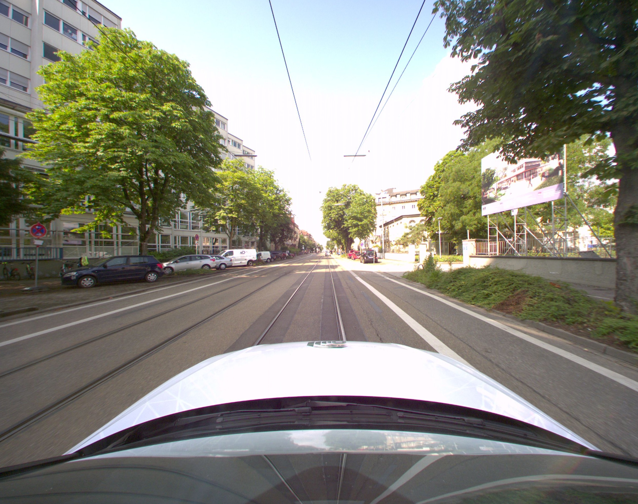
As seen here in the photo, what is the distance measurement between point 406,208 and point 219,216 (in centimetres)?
5956

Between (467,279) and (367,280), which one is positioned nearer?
(467,279)

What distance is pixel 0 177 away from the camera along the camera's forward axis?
34.6 ft

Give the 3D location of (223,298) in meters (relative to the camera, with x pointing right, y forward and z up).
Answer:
(-3.28, 7.86, -1.57)

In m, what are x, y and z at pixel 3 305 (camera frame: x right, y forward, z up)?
(-8.39, 6.27, -1.42)

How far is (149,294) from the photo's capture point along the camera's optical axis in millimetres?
9184

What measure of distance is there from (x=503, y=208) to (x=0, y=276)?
2884cm

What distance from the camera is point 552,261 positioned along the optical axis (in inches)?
383

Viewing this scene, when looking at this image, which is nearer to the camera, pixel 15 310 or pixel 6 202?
pixel 15 310

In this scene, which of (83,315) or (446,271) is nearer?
(83,315)

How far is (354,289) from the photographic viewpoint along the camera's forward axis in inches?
365

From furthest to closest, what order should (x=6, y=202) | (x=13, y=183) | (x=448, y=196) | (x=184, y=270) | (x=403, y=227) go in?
(x=403, y=227) → (x=448, y=196) → (x=184, y=270) → (x=13, y=183) → (x=6, y=202)

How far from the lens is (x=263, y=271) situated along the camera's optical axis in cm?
1866

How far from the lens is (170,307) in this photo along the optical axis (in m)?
6.86

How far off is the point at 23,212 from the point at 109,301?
735 cm

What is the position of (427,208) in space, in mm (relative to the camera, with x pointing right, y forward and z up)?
(15839, 36443, 6332)

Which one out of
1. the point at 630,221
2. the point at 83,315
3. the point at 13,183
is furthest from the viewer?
the point at 13,183

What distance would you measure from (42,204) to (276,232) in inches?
1587

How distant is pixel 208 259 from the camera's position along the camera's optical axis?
20243 mm

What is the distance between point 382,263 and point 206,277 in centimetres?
1736

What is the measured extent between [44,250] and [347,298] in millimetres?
24192

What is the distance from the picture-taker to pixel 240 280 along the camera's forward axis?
41.9ft

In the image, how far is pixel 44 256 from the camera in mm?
17978
